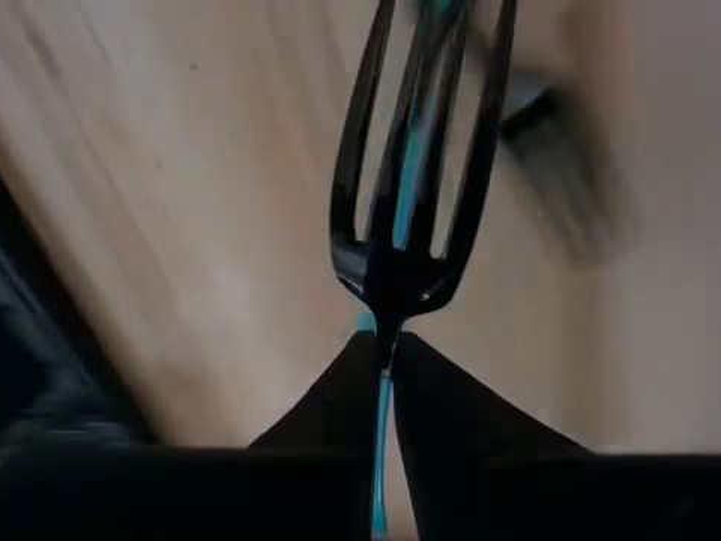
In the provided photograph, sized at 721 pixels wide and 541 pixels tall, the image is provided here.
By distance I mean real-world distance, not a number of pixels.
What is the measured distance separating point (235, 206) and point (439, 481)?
0.138 meters

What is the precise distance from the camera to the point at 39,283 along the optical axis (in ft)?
0.782

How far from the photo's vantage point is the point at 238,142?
168mm

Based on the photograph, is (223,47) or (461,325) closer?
(223,47)

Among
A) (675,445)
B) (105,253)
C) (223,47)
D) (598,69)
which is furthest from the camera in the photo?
(105,253)

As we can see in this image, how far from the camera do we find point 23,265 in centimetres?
23.2

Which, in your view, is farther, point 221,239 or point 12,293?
point 12,293

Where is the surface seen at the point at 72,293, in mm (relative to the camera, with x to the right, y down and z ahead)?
(-148, 12, 245)

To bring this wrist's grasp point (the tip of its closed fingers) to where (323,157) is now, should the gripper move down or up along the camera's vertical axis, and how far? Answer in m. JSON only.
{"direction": "up", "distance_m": 0.058}

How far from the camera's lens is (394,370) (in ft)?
0.310

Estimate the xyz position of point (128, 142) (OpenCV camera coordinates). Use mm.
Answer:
(-89, -49, 183)

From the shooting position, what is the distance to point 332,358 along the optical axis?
20.9 cm

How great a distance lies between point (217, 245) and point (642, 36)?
0.511ft

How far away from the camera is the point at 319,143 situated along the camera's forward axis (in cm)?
15.9

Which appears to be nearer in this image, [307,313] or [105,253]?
[307,313]

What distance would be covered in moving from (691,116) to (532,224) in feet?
0.156

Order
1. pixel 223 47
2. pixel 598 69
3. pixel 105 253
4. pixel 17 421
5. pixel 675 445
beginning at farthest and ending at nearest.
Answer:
pixel 17 421
pixel 105 253
pixel 675 445
pixel 223 47
pixel 598 69

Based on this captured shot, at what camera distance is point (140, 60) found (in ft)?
0.537

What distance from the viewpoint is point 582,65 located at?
0.409ft

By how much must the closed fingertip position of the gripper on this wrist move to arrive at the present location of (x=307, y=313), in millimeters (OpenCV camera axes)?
(-29, -2, 90)

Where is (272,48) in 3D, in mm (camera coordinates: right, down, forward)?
(-27, -67, 147)

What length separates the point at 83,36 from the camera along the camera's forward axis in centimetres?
16.6

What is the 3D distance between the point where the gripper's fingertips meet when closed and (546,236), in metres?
0.071

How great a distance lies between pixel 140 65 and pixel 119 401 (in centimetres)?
19.4

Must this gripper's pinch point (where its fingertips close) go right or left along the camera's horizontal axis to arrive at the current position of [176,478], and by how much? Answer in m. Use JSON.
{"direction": "left", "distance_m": 0.020}

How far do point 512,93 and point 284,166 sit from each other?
0.077 metres

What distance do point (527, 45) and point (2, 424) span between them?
1.032 feet
